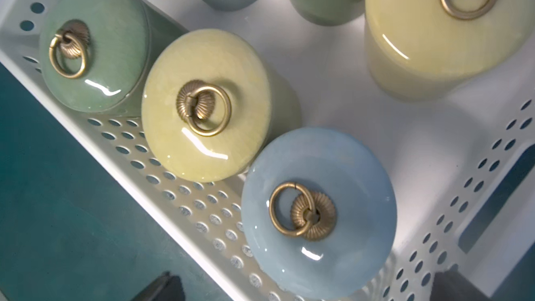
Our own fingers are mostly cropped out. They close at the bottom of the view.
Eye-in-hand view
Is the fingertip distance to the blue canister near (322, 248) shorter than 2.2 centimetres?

nope

